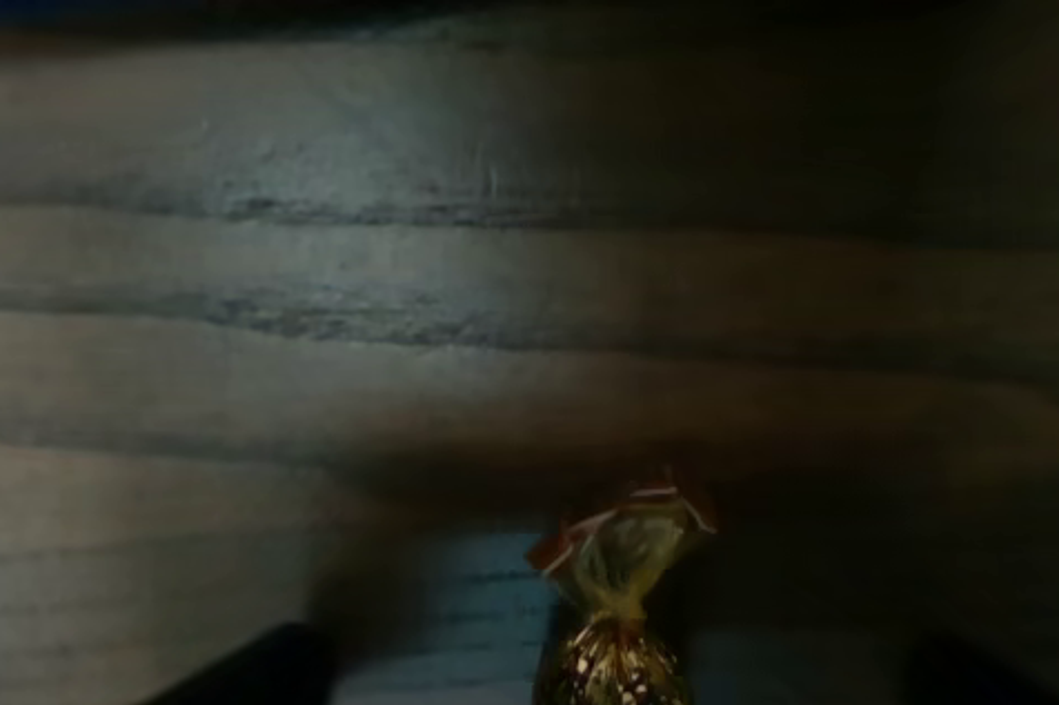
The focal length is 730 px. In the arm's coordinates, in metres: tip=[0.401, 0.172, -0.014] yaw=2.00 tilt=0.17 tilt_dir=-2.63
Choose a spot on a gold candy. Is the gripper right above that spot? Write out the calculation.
Gold candy: at (612, 677)
Spot straight below the gripper: (627, 630)
Gap right in the picture ≈ -0.001 m
Gap up in the picture ≈ 0.002 m
Picture right, in the arm's axes = (cos(yaw), sin(yaw)) = (cos(2.00), sin(2.00)) = (-0.416, 0.909)
Picture up, in the arm's axes = (-sin(yaw), cos(yaw)) = (-0.909, -0.416)
Move = gap right × picture right + gap up × picture up = -0.001 × (-0.416, 0.909) + 0.002 × (-0.909, -0.416) = (-0.001, -0.002) m
New position = tip + move = (0.401, 0.172) + (-0.001, -0.002) = (0.400, 0.170) m
Length of the move = √((-0.001)² + (-0.002)²) = 0.002 m
Lined up (within 0.02 m)? 0.002 < 0.02, so yes
